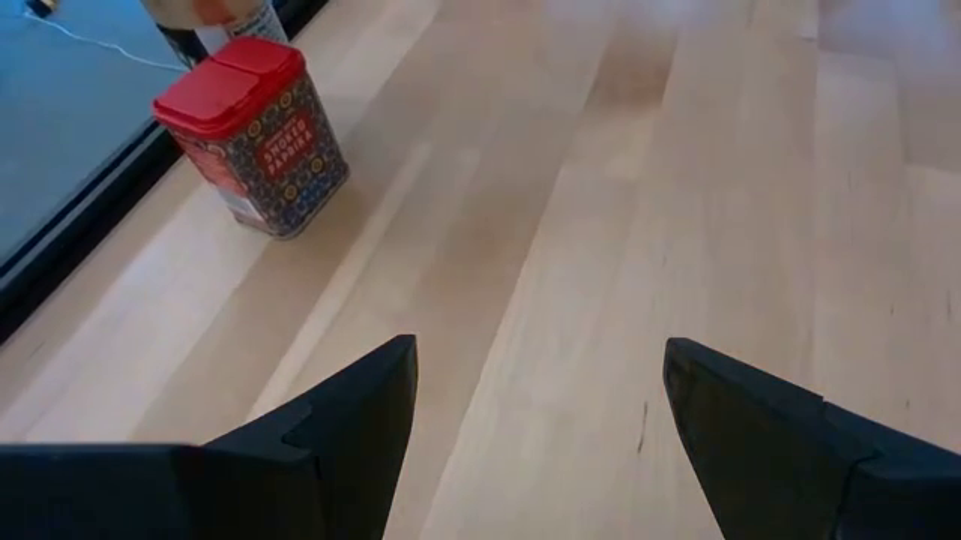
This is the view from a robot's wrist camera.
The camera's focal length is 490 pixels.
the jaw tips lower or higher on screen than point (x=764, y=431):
higher
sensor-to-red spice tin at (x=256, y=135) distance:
0.23 m
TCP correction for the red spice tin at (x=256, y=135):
left 0.12 m, then up 0.04 m
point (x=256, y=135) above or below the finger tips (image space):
above
